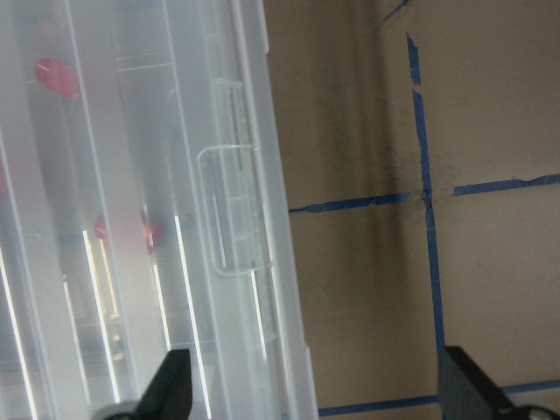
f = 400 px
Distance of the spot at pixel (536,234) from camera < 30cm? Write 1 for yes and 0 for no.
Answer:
0
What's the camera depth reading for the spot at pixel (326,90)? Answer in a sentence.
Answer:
It's 43.4cm away.
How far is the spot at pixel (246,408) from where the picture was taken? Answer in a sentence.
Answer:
The camera is 28.1cm from the spot at pixel (246,408).
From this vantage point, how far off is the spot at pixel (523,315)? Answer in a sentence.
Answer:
Its depth is about 45.8cm.
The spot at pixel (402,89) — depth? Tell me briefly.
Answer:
Roughly 43.3cm.
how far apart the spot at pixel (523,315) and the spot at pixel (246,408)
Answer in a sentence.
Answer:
They're about 34.8cm apart.
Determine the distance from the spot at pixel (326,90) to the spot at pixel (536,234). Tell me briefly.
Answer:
About 28.3cm.
